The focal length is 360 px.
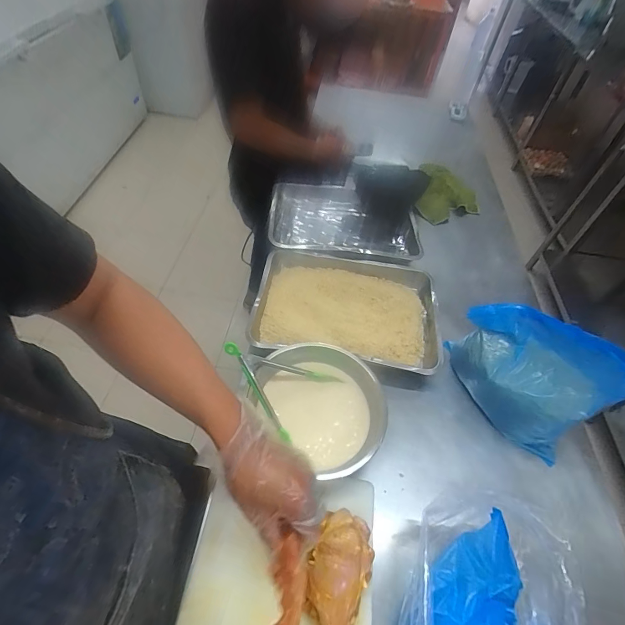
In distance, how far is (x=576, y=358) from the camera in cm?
56.3

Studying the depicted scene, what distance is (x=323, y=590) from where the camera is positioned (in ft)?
1.497

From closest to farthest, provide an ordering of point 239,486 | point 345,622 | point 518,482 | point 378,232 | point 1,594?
point 1,594, point 239,486, point 345,622, point 518,482, point 378,232

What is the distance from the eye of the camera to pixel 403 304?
0.810 metres

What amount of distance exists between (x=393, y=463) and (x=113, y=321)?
1.613 feet

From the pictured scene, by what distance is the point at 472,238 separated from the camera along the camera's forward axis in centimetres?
105.1

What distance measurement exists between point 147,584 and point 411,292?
0.694 metres

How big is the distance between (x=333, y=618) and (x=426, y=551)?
0.156 m

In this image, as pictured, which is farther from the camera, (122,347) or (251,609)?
(251,609)

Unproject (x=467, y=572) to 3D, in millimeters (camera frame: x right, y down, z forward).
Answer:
(201, 337, 469)

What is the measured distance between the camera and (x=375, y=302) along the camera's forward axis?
810mm

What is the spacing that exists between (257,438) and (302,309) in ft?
1.351

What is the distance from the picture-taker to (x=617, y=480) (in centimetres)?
150.8

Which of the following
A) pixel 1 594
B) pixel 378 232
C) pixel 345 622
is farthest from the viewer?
pixel 378 232

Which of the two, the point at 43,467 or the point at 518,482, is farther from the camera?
the point at 518,482

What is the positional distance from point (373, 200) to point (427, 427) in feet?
2.172

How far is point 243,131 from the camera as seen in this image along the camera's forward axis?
124.0cm

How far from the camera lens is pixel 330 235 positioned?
3.219 feet

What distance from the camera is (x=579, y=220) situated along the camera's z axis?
216.3 cm

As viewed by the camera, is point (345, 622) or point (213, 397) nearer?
point (213, 397)

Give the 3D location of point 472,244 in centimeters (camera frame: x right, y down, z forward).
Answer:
(46.2, -19.6, 105.0)

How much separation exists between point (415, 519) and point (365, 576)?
0.124 m

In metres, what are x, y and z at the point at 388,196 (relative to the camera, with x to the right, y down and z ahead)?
(0.224, -0.344, 1.073)
